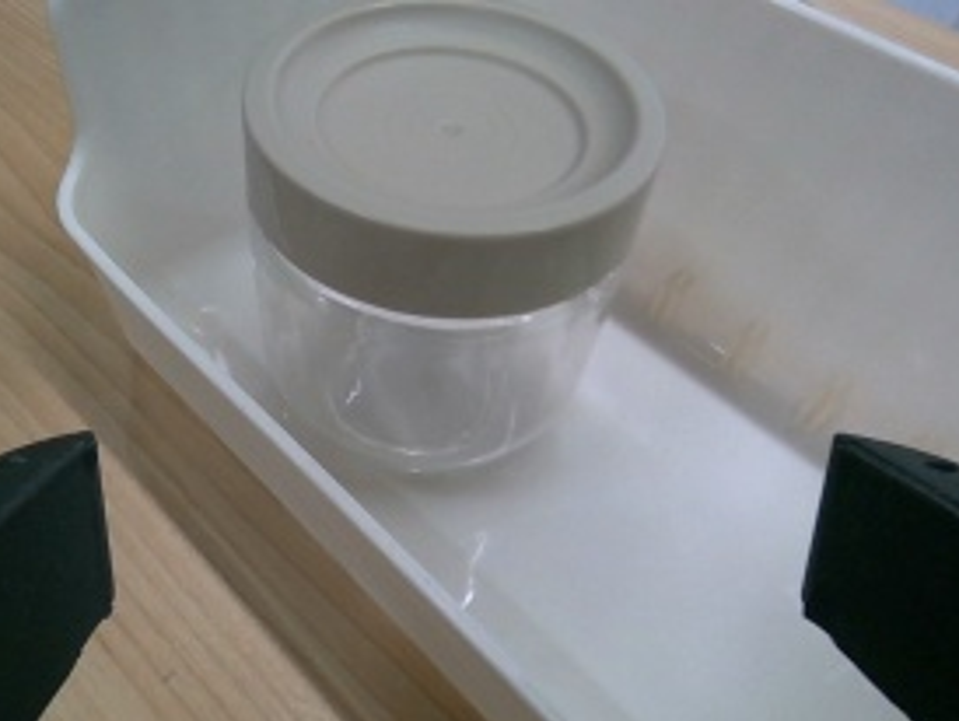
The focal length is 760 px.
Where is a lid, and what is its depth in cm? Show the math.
Pixel: (453, 124)
Edges: (246, 161), (656, 161)
Size in the image = 656 - 246 = 410 px
Real size ~ 7.1 cm
Depth = focal length * real size / size in the image = 760 * 7.1 / 410 = 13.2 cm
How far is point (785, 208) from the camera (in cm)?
18.8
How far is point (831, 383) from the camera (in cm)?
19.9
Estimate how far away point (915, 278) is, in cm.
17.4
